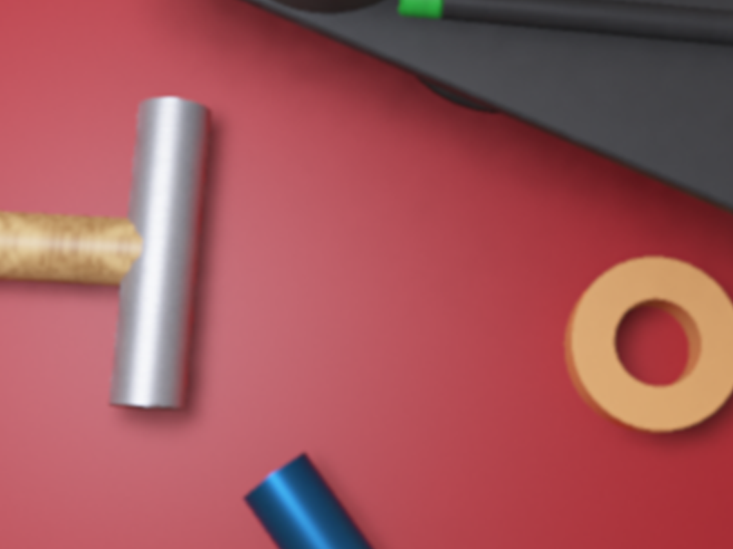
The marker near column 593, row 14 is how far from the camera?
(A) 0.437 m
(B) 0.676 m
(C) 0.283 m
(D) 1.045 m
(A)
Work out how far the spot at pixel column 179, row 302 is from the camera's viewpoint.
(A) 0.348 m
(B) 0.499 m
(B)
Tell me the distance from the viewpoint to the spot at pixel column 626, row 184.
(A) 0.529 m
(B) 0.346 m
(A)
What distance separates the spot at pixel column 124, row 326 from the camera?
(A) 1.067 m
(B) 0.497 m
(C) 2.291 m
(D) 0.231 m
(B)
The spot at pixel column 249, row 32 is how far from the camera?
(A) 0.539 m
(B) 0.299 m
(A)
